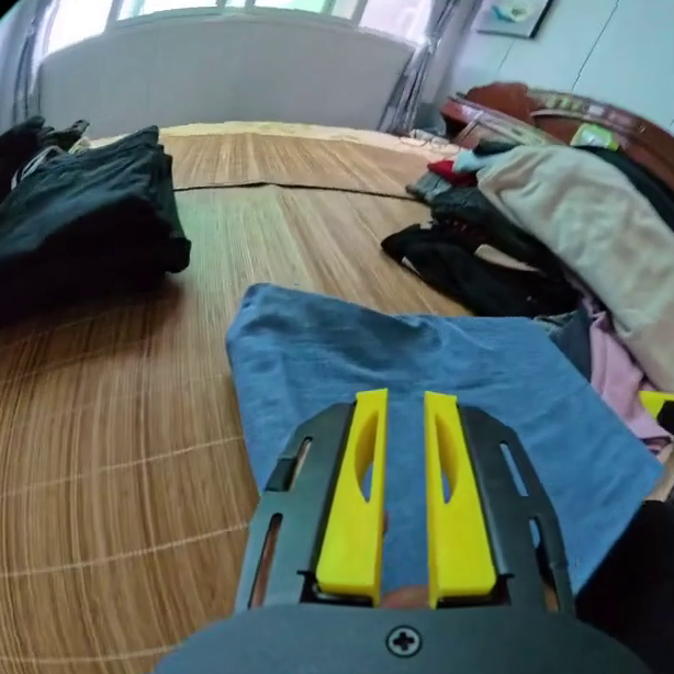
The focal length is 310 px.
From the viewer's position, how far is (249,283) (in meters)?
0.473

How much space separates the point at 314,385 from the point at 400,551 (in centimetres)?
18.3

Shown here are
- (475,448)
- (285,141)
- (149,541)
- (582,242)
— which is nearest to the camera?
(475,448)

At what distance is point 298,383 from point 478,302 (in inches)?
14.33

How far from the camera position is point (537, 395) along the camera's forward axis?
0.332m

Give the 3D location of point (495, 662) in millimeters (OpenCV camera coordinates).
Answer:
(24, 54, 28)

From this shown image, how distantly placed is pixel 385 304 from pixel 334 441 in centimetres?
40.5

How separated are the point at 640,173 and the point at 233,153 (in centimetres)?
121.3

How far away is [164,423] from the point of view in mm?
285

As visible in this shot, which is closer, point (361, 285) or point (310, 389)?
point (310, 389)

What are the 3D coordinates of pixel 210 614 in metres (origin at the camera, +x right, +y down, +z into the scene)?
(-0.111, 0.197, 0.166)

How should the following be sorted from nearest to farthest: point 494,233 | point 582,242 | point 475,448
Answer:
point 475,448 → point 582,242 → point 494,233

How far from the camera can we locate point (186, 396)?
0.311 m

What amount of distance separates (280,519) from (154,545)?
222 mm

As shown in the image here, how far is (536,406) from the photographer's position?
0.318m

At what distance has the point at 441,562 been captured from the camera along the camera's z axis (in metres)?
0.054

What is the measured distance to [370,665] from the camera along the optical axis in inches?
1.27

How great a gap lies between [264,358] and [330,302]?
0.382 ft

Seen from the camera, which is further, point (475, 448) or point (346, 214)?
point (346, 214)

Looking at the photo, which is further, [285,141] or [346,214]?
[285,141]

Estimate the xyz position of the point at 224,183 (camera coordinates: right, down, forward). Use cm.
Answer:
(-30.5, -40.6, 76.6)

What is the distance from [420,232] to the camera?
2.041ft

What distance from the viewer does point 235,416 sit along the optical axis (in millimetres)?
302
